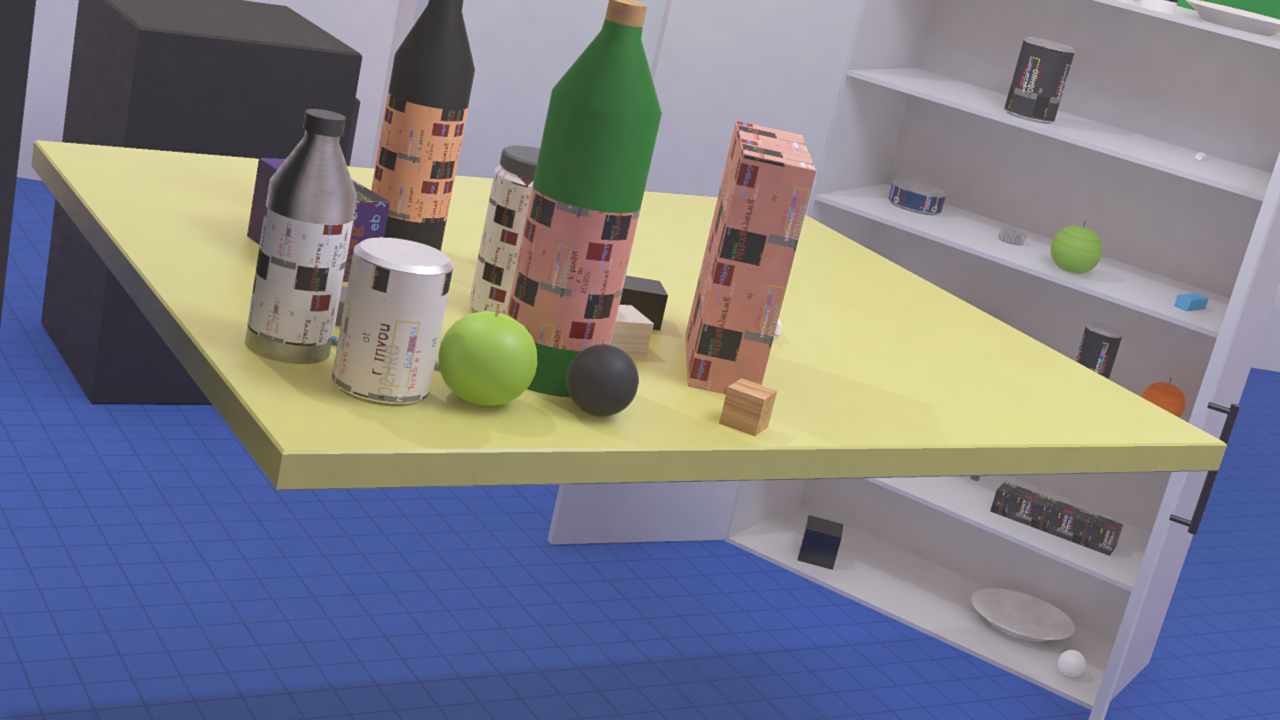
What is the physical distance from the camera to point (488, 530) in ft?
8.78

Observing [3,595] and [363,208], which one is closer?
[363,208]

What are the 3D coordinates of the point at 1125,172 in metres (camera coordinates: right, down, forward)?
(0.734, -0.283, 2.652)

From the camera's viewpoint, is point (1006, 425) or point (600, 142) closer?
point (600, 142)

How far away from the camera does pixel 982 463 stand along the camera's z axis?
152.8 centimetres

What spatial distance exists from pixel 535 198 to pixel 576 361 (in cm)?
13.3

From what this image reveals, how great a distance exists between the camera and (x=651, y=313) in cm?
162.5

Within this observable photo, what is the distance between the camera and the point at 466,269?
168.5 centimetres

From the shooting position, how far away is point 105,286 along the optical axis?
2736 mm

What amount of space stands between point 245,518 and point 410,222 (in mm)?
1015

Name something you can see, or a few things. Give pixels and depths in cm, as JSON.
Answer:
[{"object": "can", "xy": [392, 321], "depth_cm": 127.5}, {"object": "bottle", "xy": [303, 248], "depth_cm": 131.2}]

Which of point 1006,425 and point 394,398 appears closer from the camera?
point 394,398

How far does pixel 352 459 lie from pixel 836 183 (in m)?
1.61

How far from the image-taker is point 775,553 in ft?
9.23

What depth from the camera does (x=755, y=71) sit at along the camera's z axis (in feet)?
8.29

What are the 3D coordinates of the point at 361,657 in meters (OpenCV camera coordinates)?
(-0.354, 0.378, 2.230)

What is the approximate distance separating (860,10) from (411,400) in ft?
4.80

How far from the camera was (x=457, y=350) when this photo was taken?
4.307 ft
